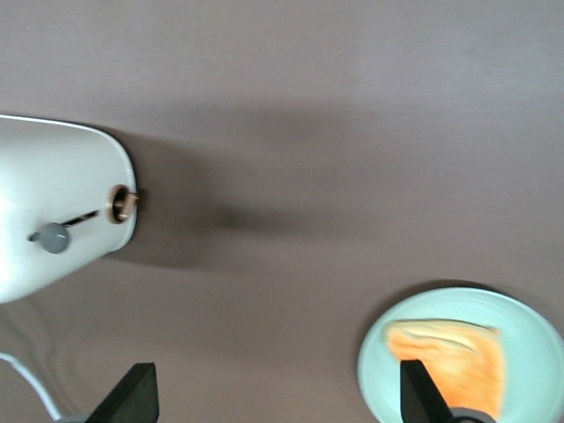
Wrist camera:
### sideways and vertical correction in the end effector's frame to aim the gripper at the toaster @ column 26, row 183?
20 cm left, 6 cm up.

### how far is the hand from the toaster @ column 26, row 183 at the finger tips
27 cm.

